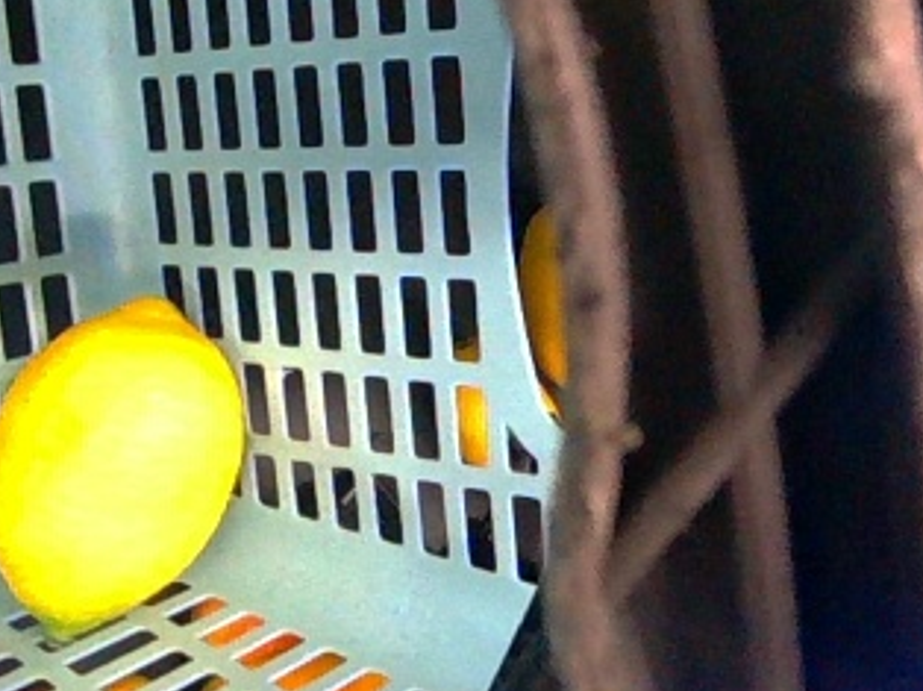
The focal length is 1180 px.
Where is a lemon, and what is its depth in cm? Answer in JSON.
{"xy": [116, 457], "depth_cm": 29.5}
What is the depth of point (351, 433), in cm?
31.2
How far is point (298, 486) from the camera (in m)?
0.327
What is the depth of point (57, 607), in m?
0.295
